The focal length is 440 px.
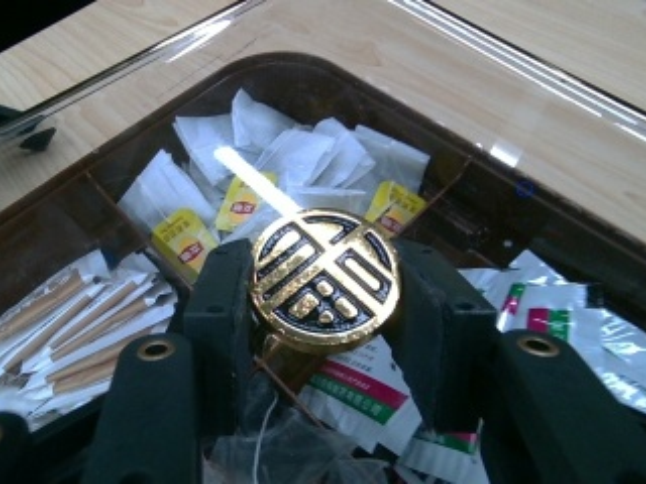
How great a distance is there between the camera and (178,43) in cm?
33.6

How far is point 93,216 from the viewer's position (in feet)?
0.693

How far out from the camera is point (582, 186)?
0.859 ft

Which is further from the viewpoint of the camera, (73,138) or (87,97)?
(87,97)

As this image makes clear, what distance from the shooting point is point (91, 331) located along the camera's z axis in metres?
0.174

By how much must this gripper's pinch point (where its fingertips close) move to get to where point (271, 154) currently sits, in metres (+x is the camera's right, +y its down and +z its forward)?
(-0.023, -0.051, 0.100)

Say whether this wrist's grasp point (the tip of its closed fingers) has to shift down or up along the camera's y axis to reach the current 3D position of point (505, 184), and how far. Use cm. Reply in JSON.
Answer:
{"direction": "up", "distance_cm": 3.3}

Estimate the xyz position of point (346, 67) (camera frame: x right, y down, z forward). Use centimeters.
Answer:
(1.6, -12.6, 31.8)

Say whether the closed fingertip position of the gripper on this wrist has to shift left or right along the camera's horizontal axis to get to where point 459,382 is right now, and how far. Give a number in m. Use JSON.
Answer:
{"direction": "right", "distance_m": 0.025}

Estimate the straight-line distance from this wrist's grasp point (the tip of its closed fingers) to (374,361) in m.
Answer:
0.065

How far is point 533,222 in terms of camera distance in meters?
0.193

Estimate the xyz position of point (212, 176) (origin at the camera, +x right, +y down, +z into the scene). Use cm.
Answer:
(-5.4, -3.2, 20.9)

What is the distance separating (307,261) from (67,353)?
0.129 m

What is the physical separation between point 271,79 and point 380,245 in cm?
17.1

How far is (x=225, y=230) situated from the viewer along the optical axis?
0.200 meters

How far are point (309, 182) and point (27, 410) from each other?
14.5 centimetres

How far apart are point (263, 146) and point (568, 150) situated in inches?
7.27

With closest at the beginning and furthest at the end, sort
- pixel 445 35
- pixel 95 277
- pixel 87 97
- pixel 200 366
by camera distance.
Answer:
1. pixel 200 366
2. pixel 95 277
3. pixel 87 97
4. pixel 445 35

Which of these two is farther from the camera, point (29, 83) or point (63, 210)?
point (29, 83)

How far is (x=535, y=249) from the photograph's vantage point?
0.202 meters

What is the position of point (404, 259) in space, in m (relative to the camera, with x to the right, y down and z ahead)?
(0.017, 0.004, 0.093)

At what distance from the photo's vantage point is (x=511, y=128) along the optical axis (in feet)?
0.938

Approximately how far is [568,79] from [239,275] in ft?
1.012

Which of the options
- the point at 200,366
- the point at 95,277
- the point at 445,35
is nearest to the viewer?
the point at 200,366

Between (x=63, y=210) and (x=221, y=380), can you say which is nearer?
(x=221, y=380)

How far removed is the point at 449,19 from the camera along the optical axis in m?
0.345
